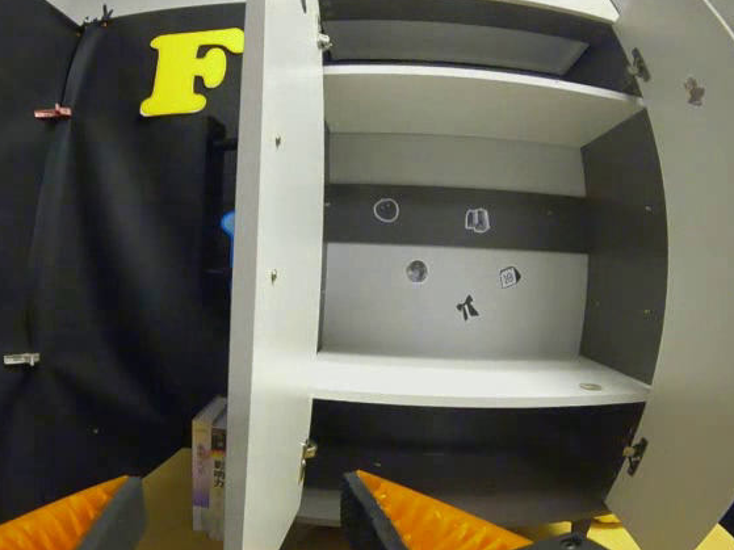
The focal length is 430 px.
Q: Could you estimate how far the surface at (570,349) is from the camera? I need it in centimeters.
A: around 74.0cm
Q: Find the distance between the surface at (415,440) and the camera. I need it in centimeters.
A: around 71.5cm
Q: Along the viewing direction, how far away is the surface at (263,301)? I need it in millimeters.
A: around 228mm
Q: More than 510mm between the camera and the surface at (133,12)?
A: yes
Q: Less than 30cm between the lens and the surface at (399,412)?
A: no
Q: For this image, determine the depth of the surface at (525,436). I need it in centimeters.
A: around 71.5cm
